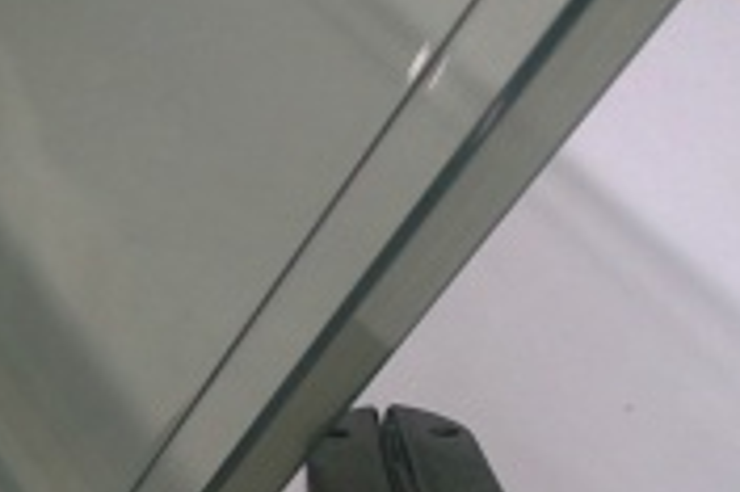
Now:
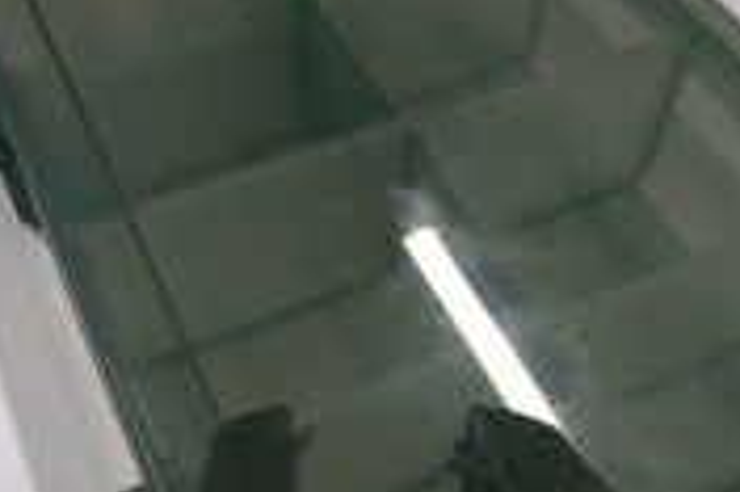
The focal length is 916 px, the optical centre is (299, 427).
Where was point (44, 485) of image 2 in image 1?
out of view
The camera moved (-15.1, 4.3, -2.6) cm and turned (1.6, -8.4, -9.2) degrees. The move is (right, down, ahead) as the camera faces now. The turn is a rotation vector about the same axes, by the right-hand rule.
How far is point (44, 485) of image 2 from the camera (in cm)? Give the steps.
In image 1: out of view, so can't triangulate
Depth by eye ≈ 18.2 cm
